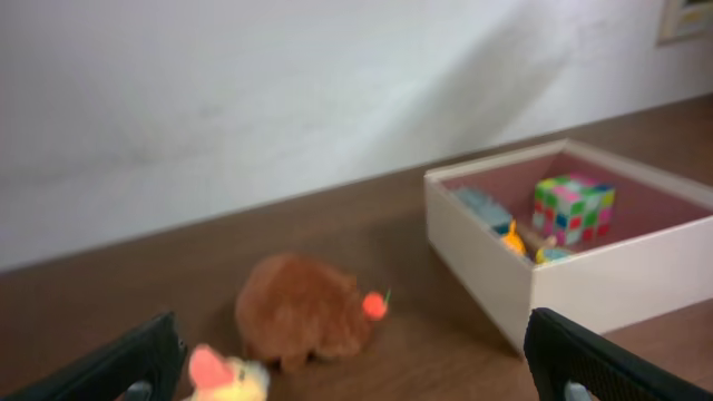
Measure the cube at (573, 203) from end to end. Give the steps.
True size ≈ 8.1 cm
Edge pixels: (573, 174), (573, 243)
Size in pixels = 243 − 174 = 69 px
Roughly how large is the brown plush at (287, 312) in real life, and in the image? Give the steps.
True size ≈ 10.4 cm
Edge pixels: (237, 325), (359, 294)
Size in pixels = √((359 − 237)² + (325 − 294)²) = 126 px
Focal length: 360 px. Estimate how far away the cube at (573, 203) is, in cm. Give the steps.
Distance = focal length × true size ÷ size in pixels = 360 × 8.1 ÷ 69 = 42.3 cm
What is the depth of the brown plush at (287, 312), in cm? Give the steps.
Distance = focal length × true size ÷ size in pixels = 360 × 10.4 ÷ 126 = 29.7 cm
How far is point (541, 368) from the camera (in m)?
0.088
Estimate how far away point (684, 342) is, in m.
0.281
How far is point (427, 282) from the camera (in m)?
0.387
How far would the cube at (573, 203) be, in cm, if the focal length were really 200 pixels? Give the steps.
Distance = focal length × true size ÷ size in pixels = 200 × 8.1 ÷ 69 = 23.5 cm
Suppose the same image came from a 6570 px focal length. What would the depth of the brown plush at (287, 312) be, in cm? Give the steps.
Distance = focal length × true size ÷ size in pixels = 6570 × 10.4 ÷ 126 = 542.3 cm
